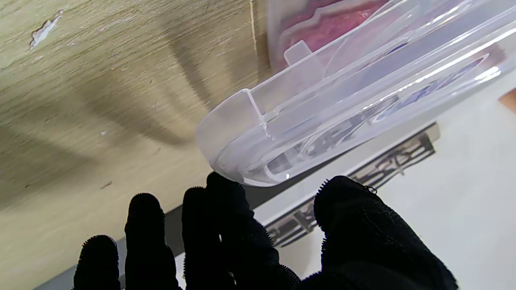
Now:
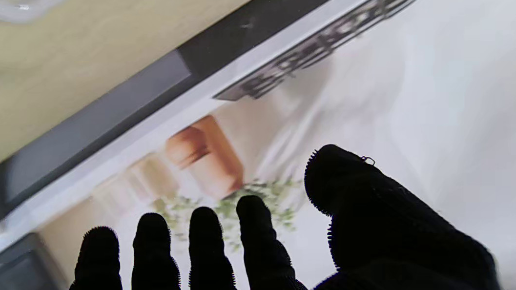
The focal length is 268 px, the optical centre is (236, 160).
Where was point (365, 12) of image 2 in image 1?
hidden
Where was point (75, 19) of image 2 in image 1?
[11, 241]
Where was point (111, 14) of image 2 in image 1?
[57, 227]
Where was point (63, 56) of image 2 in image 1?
[6, 262]
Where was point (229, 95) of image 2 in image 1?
hidden
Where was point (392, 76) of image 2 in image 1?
hidden
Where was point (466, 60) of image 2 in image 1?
[464, 236]
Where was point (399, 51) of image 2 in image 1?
hidden
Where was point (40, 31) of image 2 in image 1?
out of view
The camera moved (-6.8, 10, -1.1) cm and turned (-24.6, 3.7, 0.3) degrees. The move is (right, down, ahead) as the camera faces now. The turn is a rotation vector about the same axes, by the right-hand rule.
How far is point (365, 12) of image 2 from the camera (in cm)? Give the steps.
Match in image 1: hidden, so can't triangulate
Estimated depth ~ 45.3 cm
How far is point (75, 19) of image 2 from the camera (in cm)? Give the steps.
Match in image 1: (11, 241)
Lens distortion: small
With the camera's turn undone = (11, 241) rotated by (24.6, -3.7, -0.3) degrees = (-11, 126)
Disparity in y = 126 - 19 = 107 px
Pixels from centre = 126 - 160 = -34 px
Depth = (focal length * move down - pixels from centre * move ahead) / disparity = (268 * 10 - (-34) * (-1.1)) / 107 = (2680 - 37.4) / 107 = 2642.6 / 107 = 24.7 cm
